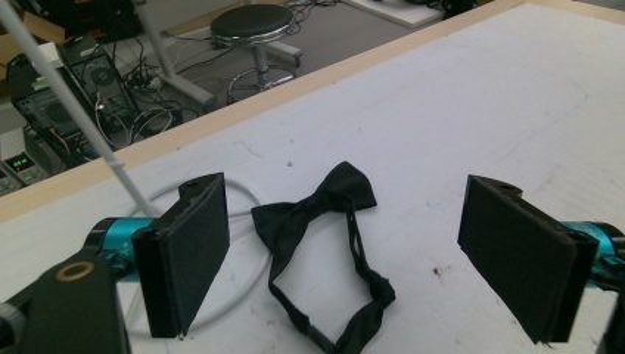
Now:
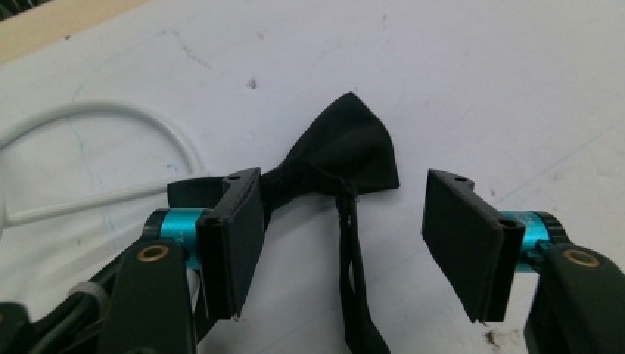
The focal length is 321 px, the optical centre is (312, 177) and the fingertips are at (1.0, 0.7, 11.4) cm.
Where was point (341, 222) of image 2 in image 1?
[347, 223]
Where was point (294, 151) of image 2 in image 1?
[317, 189]
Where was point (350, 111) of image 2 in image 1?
[345, 169]
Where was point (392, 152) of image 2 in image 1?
[371, 187]
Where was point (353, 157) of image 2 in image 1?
[349, 188]
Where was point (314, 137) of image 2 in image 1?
[328, 183]
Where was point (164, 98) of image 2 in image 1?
[239, 174]
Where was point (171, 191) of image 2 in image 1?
[255, 212]
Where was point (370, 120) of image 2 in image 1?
[357, 172]
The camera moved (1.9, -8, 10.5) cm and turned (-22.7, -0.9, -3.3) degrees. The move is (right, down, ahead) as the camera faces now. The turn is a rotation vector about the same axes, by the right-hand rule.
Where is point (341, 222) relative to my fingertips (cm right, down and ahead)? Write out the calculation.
Same point in image 1: (347, 223)
Lens distortion: small
With the camera's turn undone = (347, 223) rotated by (22.7, 0.9, 3.3) degrees = (354, 96)
Parallax in y = 96 − 222 = -126 px
Pixels from centre = 96 − 177 = -81 px
Depth = (focal length × move down − pixels from centre × move ahead) / parallax = (321 × (-8) − (-81) × 10.5) / (-126) = (-2568 − (-850.5)) / (-126) = -1717.5 / (-126) = 13.6 cm
Right of the camera = (x − centre x) × depth / focal length = (341 − 312) × 13.6 / 321 = 1.2 cm
Down from the camera = (y − centre y) × depth / focal length = (222 − 177) × 13.6 / 321 = 1.9 cm
From the fingertips = (right, down, depth) − fingertips = (1.2, 1.9, 13.6) − (1.0, 0.7, 11.4) = (0.2, 1.2, 2.2) cm
Would closing now pinch that exact spot? no
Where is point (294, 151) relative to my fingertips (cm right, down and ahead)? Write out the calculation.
Same point in image 1: (317, 189)
Lens distortion: small
With the camera's turn undone = (317, 189) rotated by (22.7, 0.9, 3.3) degrees = (326, 57)
Parallax in y = 57 − 151 = -94 px
Pixels from centre = 57 − 177 = -120 px
Depth = (focal length × move down − pixels from centre × move ahead) / parallax = (321 × (-8) − (-120) × 10.5) / (-94) = (-2568 − (-1260)) / (-94) = -1308 / (-94) = 13.9 cm
Right of the camera = (x − centre x) × depth / focal length = (294 − 312) × 13.9 / 321 = -0.8 cm
Down from the camera = (y − centre y) × depth / focal length = (151 − 177) × 13.9 / 321 = -1.1 cm
From the fingertips = (right, down, depth) − fingertips = (-0.8, -1.1, 13.9) − (1.0, 0.7, 11.4) = (-1.8, -1.8, 2.5) cm
Would closing now pinch that exact spot? no
